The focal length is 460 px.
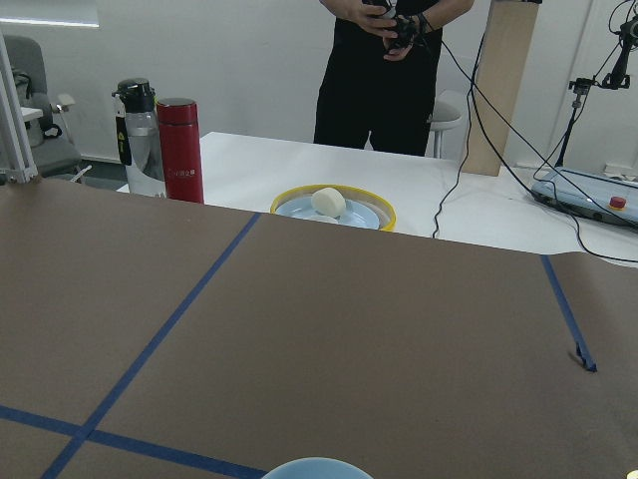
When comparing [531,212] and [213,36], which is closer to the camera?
[531,212]

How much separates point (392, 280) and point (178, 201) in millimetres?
362

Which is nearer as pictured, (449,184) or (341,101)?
(449,184)

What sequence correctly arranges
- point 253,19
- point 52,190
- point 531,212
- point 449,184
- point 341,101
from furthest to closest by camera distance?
point 253,19 > point 341,101 > point 449,184 > point 531,212 > point 52,190

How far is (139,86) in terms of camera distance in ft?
2.63

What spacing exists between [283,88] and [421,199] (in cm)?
170.4

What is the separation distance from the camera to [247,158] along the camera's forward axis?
1201mm

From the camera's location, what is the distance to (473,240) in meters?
0.88

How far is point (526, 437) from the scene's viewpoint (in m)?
0.36

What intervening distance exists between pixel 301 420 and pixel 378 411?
0.209ft

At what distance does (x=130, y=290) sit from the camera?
50.9cm

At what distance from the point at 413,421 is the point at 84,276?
0.39m

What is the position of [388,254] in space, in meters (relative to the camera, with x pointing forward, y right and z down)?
(0.602, 0.090, 0.018)

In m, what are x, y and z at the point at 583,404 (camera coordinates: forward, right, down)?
(0.395, 0.227, 0.140)

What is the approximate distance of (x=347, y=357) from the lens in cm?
43.4

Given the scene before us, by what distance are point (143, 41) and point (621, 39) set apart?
2268mm

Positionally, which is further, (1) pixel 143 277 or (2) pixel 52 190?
(2) pixel 52 190

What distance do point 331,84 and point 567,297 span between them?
1.26 meters

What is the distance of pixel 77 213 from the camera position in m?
0.66

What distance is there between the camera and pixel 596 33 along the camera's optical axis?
215.5cm

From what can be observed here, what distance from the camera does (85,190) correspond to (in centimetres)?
72.7

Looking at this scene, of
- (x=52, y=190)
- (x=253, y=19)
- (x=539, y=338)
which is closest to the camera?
(x=539, y=338)

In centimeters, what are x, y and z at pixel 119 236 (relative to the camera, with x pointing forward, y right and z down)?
(61.1, -26.4, -0.7)
